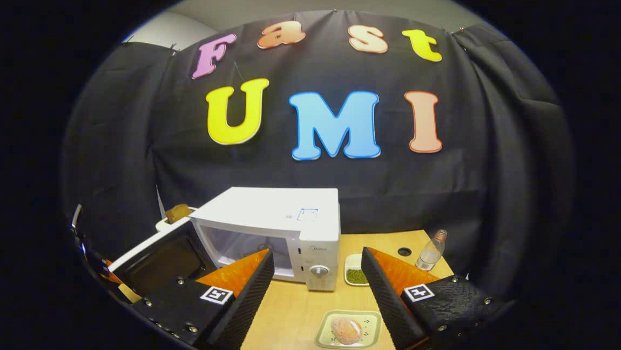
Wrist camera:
Measured from the camera, the white microwave oven @ [282, 224] is 37 cm away.
The plastic bottle @ [432, 253] has a depth from the camera of 30 cm.
The spot at [353, 205] appears at a camera distance of 65 cm.
From where the picture was taken, the spot at [364, 51] is about 53 cm away.
